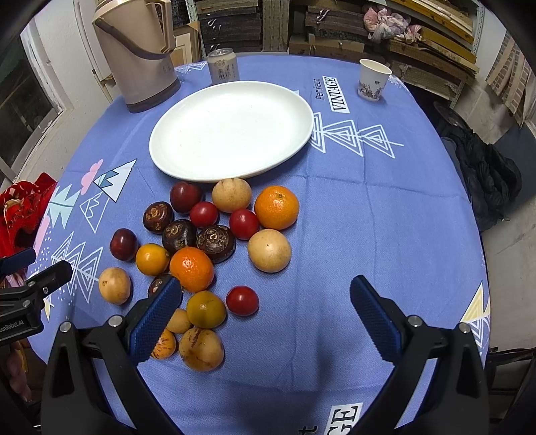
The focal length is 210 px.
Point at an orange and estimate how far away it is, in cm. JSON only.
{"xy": [276, 204], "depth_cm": 20.6}
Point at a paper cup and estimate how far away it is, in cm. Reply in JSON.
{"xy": [375, 74], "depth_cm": 28.9}
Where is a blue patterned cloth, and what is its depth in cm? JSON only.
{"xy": [386, 212], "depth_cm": 23.2}
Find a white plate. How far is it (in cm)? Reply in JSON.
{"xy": [235, 128], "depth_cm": 30.7}
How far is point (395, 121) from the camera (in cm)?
31.9
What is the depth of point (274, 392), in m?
0.150
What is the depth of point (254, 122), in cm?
31.1
